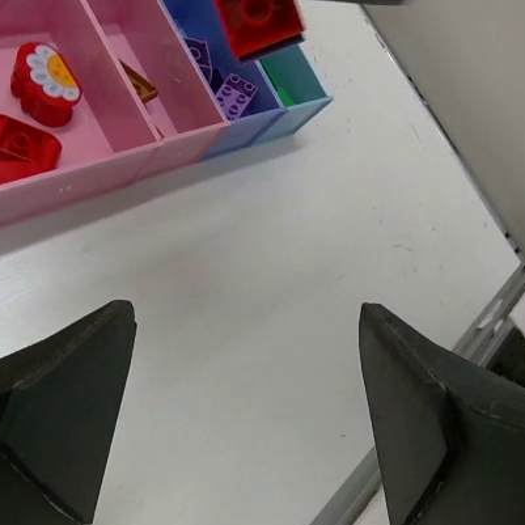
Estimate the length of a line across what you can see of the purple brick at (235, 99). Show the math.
Real span ≈ 3.3 cm
Opposite edges: (218, 88), (247, 106)
Span in the image = √((247 − 218)² + (106 − 88)²) = 34 px
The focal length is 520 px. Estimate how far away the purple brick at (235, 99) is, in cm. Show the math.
Distance from the camera = focal length × real span ÷ span in the image = 520 × 3.3 ÷ 34 = 50.5 cm
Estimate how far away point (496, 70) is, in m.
0.789
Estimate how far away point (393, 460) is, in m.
0.108
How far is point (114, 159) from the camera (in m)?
0.387
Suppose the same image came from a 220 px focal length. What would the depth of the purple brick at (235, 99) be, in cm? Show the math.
Distance from the camera = focal length × real span ÷ span in the image = 220 × 3.3 ÷ 34 = 21.4 cm
